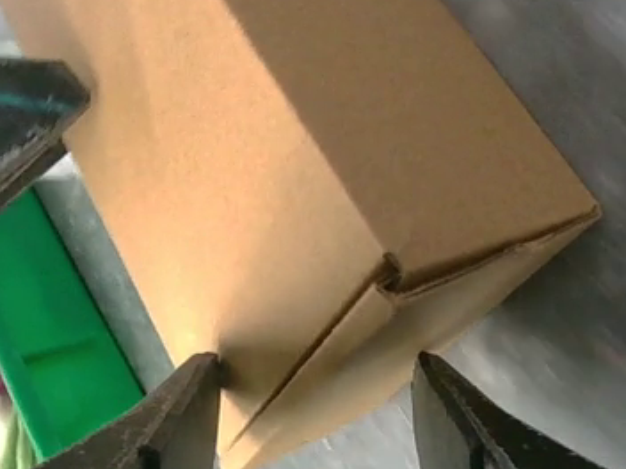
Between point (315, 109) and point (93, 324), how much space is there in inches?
12.24

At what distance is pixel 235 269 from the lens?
0.430 feet

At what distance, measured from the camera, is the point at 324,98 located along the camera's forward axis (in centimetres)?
11.0

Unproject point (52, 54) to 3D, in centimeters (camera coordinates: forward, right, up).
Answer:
(18.5, -6.8, 4.7)

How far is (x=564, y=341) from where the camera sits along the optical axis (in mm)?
136

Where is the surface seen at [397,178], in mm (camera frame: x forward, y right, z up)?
(105, 13, 8)

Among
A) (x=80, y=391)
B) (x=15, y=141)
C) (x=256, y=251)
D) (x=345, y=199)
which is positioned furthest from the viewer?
(x=80, y=391)

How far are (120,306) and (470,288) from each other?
284 millimetres

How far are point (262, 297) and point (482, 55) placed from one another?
62 mm

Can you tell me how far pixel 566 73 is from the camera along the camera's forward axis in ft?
0.406

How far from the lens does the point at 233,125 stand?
12.0 cm

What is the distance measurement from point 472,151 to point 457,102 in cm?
1.1

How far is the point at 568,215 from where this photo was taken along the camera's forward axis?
11.4cm

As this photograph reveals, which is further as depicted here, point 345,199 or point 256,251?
point 256,251

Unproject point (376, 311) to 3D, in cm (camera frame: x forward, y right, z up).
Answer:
(10.3, 0.9, -1.2)

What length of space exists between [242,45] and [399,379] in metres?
0.088

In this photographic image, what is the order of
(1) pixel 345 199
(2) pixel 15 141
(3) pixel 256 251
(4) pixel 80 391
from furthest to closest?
(4) pixel 80 391, (2) pixel 15 141, (3) pixel 256 251, (1) pixel 345 199

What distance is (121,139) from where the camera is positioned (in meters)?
0.161

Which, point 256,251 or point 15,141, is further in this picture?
point 15,141

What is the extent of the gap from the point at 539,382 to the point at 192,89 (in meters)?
0.091

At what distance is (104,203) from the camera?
181mm

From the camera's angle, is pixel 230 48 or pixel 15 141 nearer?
pixel 230 48

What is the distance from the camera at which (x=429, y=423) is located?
12.8 centimetres
